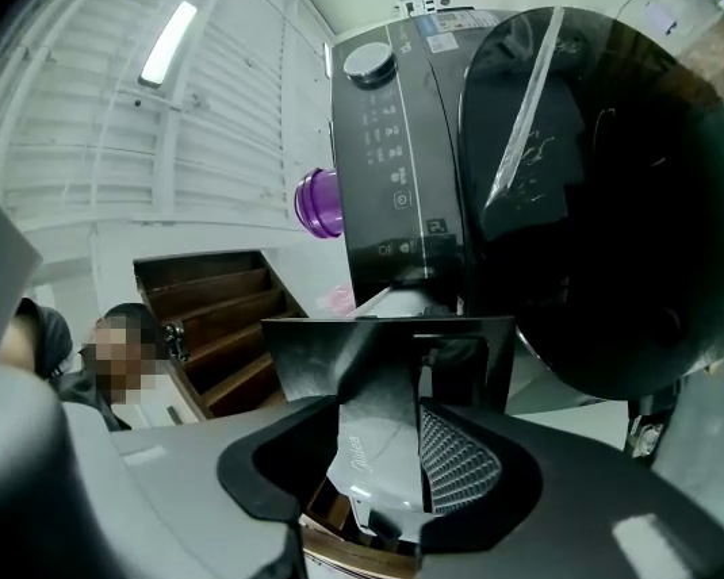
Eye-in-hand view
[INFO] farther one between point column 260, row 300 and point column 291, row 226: Point column 291, row 226
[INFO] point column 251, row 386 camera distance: 3.9 feet
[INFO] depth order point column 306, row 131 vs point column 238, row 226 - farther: Point column 306, row 131
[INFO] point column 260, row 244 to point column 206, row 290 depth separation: 1.7 feet
